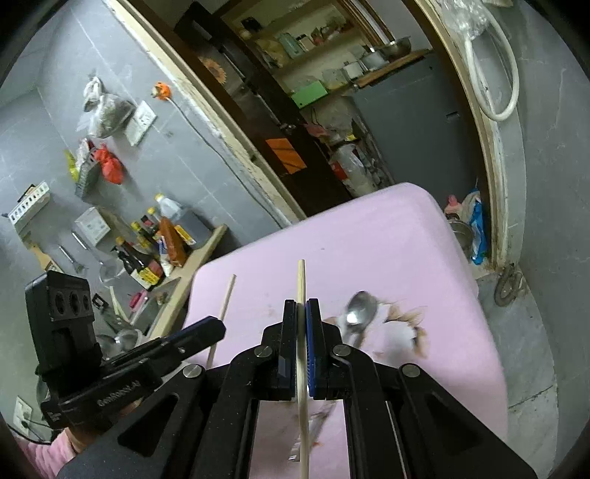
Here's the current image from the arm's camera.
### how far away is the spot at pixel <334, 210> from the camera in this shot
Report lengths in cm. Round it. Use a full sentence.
Relative to the camera, the spot at pixel <334, 210> sits at a depth of 38 centimetres.

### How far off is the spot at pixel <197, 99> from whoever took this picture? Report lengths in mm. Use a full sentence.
Looking through the camera, the spot at pixel <197, 99> is about 514 millimetres away.

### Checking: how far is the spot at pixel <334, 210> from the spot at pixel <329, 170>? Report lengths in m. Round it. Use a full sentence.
The distance from the spot at pixel <334, 210> to the spot at pixel <329, 170> is 1.14 metres.

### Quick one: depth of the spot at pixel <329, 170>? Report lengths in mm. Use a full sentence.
Relative to the camera, the spot at pixel <329, 170> sits at a depth of 1416 millimetres.

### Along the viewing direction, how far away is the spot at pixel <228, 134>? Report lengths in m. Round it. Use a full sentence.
Measured from the camera, the spot at pixel <228, 134> is 0.59 metres away.

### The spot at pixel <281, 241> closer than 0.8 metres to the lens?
yes

